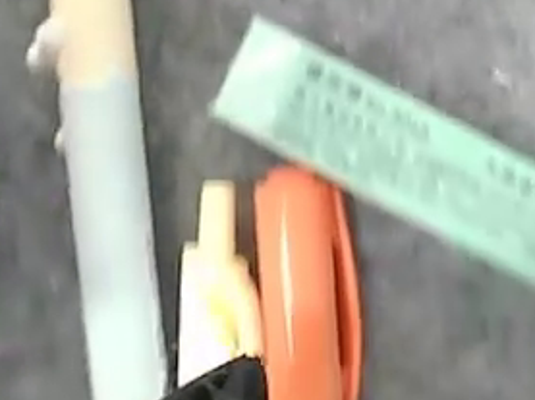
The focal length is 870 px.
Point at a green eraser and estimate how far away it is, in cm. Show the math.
Pixel: (402, 155)
Opposite edges: (382, 205), (432, 109)
Apparent size = sqrt((432 - 382)^2 + (205 - 109)^2) = 108 px
Physical size: about 1.6 cm
Distance = focal length * physical size / apparent size = 870 * 1.6 / 108 = 12.9 cm
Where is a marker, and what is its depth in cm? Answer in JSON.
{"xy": [308, 265], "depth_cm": 13.8}
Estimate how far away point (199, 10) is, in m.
0.14
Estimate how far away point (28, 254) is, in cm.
14.5
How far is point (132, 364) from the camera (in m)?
0.14
